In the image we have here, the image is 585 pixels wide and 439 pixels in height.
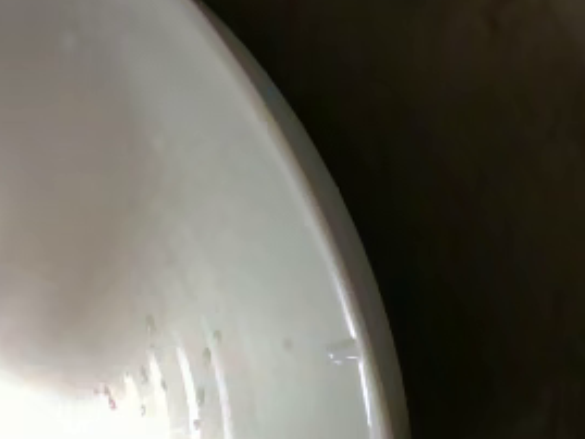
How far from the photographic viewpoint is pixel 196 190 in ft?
0.38

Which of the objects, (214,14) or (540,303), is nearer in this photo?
(540,303)

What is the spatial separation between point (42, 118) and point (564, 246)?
94mm

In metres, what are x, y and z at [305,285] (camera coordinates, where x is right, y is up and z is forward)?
(0.002, -0.010, 0.105)

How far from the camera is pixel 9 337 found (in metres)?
0.15

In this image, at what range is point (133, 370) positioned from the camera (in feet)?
0.42

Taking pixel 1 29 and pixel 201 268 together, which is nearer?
pixel 201 268

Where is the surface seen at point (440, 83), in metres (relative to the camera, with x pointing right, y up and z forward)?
(0.020, 0.018, 0.094)

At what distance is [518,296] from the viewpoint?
0.298 feet

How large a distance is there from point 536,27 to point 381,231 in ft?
0.12

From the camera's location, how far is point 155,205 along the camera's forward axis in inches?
4.74

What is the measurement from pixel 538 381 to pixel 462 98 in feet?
0.13

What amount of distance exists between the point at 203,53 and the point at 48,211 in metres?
0.05

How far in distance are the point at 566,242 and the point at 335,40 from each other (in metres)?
0.04

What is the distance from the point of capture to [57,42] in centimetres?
12.9

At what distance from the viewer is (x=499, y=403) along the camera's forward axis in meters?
0.09

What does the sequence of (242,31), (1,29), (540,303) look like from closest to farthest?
(540,303) < (242,31) < (1,29)

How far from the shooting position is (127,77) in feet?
0.39

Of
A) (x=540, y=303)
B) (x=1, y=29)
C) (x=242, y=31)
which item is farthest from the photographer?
(x=1, y=29)

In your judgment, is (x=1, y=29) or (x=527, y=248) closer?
(x=527, y=248)

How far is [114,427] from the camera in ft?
0.44

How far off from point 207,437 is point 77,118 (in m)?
0.06

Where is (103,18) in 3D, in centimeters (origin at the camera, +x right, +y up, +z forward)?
(-3.0, 3.3, 12.1)
